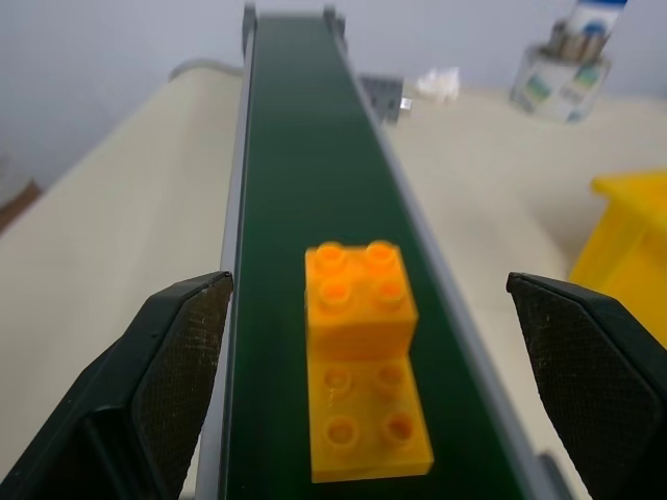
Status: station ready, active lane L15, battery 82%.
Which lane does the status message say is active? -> Lane L15
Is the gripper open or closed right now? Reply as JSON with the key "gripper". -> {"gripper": "open"}
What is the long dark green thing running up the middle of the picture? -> A conveyor belt
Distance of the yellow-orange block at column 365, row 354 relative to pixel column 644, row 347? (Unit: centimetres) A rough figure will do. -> Straight line: 7 cm.
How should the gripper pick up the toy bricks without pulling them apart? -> Close gently on both sides of the lower part and lift straight up, keeping the pieces level.
